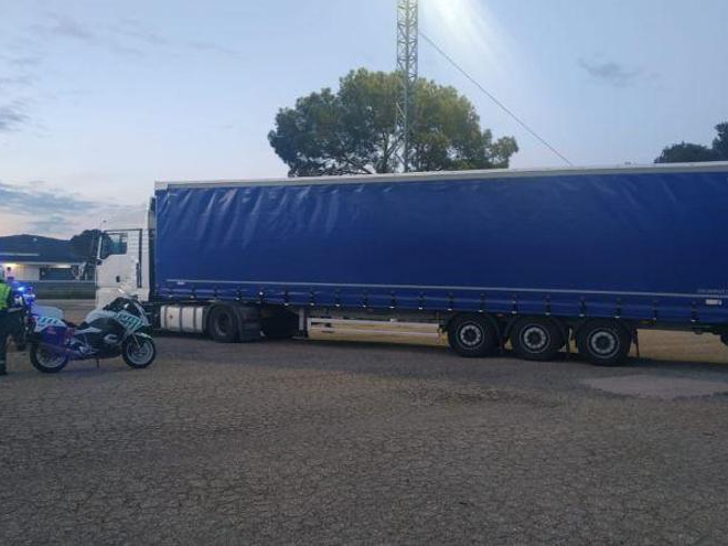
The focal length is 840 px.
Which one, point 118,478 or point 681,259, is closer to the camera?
point 118,478

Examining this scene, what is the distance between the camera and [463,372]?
14.4 m

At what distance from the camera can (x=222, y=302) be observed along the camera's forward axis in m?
19.3

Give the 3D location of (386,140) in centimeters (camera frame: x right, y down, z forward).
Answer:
(117, -686, 4347)

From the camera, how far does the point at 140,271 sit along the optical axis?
20.7 metres

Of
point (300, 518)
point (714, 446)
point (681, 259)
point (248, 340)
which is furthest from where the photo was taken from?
point (248, 340)

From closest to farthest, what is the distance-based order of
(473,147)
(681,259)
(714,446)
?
(714,446) < (681,259) < (473,147)

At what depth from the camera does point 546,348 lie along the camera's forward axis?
15.9 m

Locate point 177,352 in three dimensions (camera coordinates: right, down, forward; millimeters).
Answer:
(-3811, 1618, 17006)

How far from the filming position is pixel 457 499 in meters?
6.31

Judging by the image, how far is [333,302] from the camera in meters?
17.9

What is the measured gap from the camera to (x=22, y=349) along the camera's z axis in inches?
541

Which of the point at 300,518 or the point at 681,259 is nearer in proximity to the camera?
the point at 300,518

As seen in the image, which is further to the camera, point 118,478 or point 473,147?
point 473,147

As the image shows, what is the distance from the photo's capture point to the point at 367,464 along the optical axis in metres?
7.34

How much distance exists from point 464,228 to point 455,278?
39.2 inches

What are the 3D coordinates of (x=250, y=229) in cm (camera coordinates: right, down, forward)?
(-256, -97, 1889)

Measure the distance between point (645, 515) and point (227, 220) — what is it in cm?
1451

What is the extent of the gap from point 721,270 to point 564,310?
2.78 metres

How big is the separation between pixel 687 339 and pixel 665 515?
1832 cm

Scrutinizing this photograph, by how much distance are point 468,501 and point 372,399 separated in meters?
4.78

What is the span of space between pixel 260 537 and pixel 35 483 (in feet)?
7.26

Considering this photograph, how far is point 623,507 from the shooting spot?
20.3 feet
